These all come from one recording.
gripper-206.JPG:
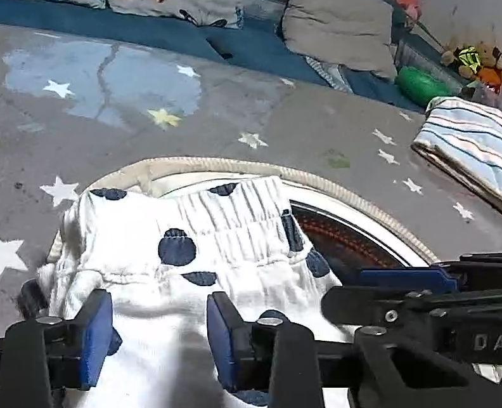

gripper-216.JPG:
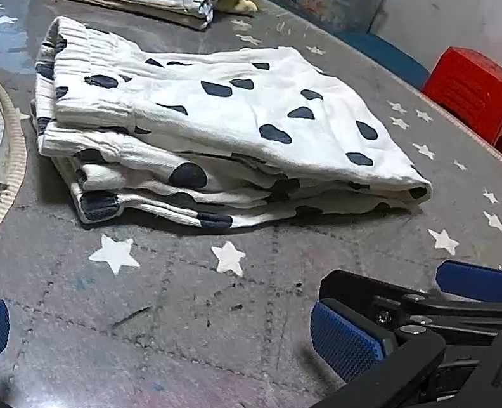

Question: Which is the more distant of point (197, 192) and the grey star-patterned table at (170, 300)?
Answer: Point (197, 192)

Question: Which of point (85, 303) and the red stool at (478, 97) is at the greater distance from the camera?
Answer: The red stool at (478, 97)

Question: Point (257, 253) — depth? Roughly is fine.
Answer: Approx. 25 cm

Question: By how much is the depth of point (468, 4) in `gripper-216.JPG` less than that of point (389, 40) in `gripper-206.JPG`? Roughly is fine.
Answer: 63 cm

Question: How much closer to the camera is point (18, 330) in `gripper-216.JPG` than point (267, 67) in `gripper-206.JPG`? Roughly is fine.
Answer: 142 cm

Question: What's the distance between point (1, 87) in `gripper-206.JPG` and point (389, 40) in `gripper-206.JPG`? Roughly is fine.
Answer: Approx. 219 cm

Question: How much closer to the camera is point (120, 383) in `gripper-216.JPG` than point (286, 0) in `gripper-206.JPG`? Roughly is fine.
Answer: 180 cm

